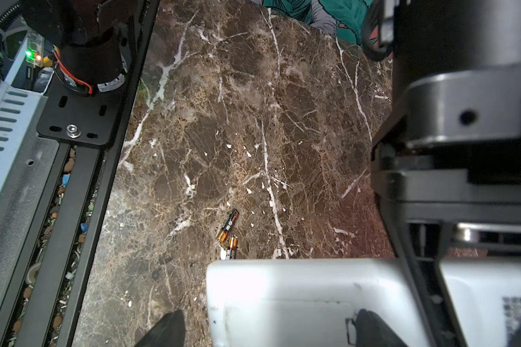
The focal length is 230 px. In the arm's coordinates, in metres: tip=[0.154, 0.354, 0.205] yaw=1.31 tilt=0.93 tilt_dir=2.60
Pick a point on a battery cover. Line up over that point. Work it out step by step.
Battery cover: pixel (290, 322)
Where the gripper would land: (253, 322)
Offset right in the picture ≈ 0.013 m
Offset up in the picture ≈ 0.000 m
Picture right, in the arm's axes = (cos(yaw), sin(yaw)) = (cos(1.31), sin(1.31)) = (0.258, 0.966)
Picture up, in the arm's axes = (-sin(yaw), cos(yaw)) = (-0.966, 0.258)
Move = offset right × picture right + offset up × picture up = 0.013 × (0.258, 0.966) + 0.000 × (-0.966, 0.258) = (0.003, 0.013) m
Goal = tip + move = (0.154, 0.354) + (0.003, 0.013) = (0.157, 0.367) m
Length of the move = √(0.003² + 0.013²) = 0.013 m
Lined up before the move (within 0.02 m)? 0.013 < 0.02, so yes
